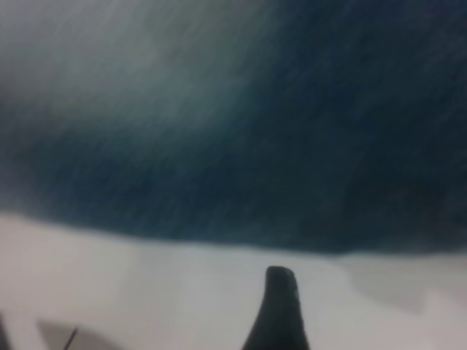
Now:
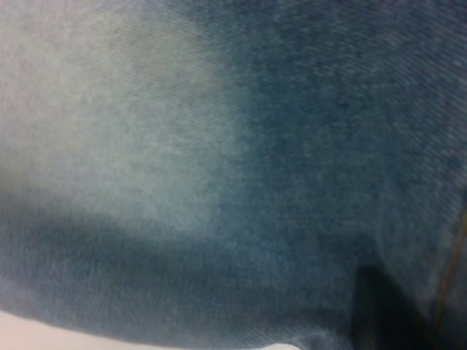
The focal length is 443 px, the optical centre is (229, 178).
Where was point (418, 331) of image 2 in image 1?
on the gripper
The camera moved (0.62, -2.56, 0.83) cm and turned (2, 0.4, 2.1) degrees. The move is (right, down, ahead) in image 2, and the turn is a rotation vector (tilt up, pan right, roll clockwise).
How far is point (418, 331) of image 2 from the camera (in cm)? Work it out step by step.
Same point in image 1: it moves with the camera, so can't triangulate
Estimated depth ≈ 9.0 cm
